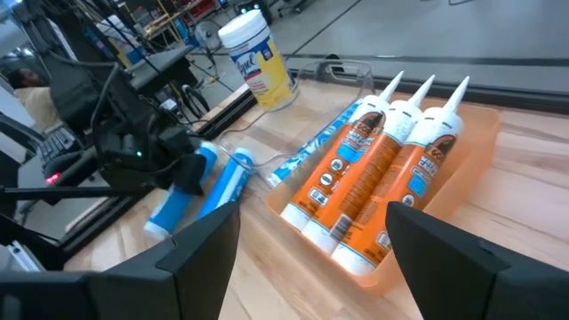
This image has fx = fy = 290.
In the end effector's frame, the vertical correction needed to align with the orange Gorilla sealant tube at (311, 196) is 12.2 centimetres down.
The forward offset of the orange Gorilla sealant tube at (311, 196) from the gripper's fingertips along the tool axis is 23.3 centimetres.
